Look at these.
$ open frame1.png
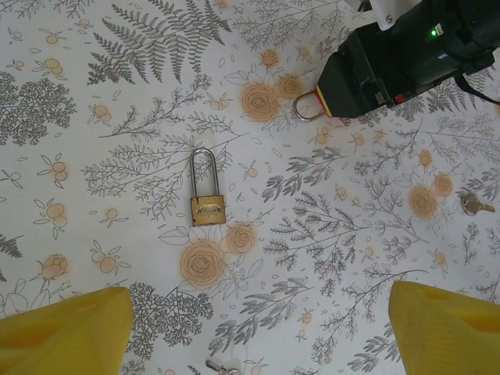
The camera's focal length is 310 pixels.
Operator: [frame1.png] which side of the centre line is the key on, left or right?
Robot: right
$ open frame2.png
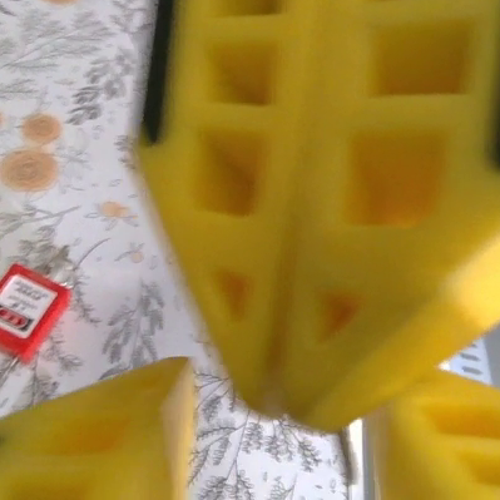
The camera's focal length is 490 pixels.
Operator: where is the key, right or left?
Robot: left
